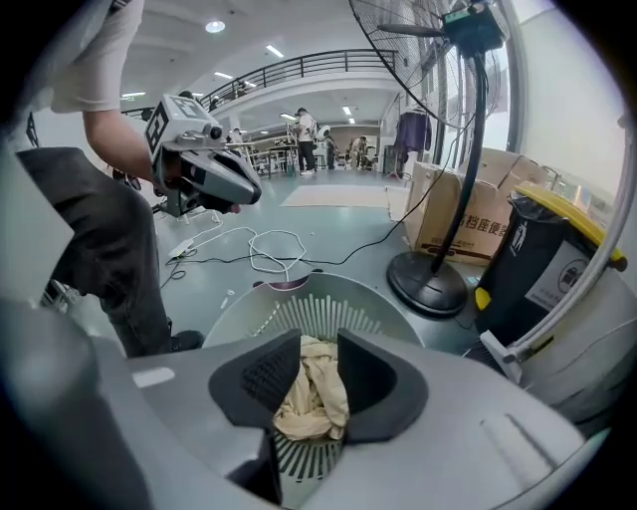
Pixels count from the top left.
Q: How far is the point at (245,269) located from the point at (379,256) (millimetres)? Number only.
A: 698
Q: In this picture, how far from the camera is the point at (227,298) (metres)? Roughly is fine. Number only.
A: 0.57
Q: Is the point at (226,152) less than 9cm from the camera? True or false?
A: false
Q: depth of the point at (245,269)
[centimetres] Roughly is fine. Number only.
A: 72
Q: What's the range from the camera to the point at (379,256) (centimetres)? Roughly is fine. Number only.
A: 76
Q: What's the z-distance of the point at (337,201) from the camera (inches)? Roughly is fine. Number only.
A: 59
